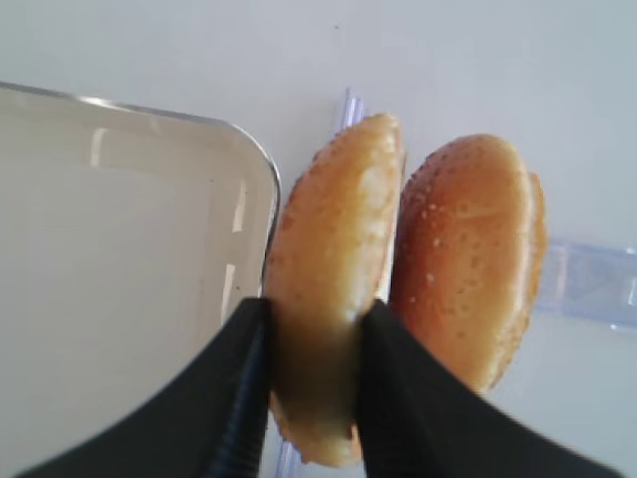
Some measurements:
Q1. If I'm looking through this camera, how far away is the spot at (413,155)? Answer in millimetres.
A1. about 244 millimetres

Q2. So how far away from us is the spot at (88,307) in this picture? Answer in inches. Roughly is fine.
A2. about 10 inches

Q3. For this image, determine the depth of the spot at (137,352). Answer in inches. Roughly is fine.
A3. about 10 inches

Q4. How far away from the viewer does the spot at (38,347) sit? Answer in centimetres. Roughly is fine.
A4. about 25 centimetres

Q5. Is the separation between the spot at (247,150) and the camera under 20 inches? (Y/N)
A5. Y

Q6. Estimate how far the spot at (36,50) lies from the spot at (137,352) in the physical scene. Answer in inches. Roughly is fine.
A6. about 6 inches

